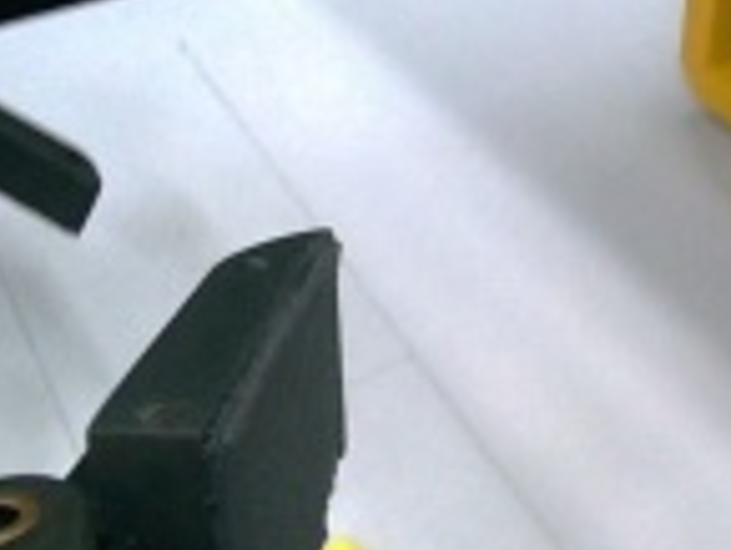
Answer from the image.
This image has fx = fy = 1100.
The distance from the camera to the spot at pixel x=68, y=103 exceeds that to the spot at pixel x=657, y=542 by 166 millimeters.
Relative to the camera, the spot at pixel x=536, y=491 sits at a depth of 282 millimeters.
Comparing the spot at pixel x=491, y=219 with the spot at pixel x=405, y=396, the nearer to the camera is the spot at pixel x=405, y=396.
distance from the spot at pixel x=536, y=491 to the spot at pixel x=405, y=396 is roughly 49 millimeters
